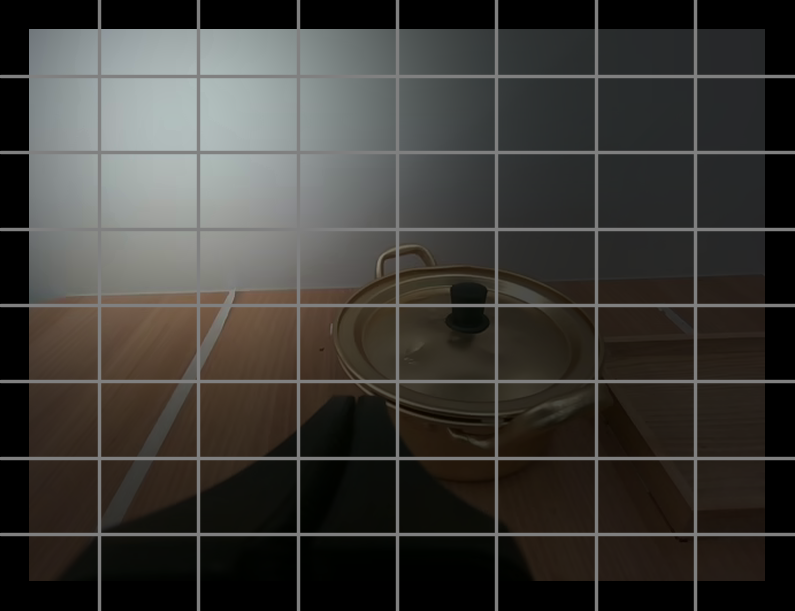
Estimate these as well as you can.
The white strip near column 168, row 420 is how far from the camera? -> 0.324 m.
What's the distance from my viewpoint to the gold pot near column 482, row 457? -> 0.253 m.
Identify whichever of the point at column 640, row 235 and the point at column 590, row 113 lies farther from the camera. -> The point at column 640, row 235.
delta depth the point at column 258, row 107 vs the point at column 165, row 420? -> 0.082 m.
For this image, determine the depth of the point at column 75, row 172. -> 0.424 m.
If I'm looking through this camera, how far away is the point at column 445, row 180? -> 0.450 m.
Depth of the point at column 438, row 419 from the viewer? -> 0.228 m.
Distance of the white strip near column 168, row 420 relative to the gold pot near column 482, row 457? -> 0.227 m.
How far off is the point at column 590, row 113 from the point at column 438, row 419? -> 0.348 m.
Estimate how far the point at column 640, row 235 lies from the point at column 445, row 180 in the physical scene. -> 0.228 m.
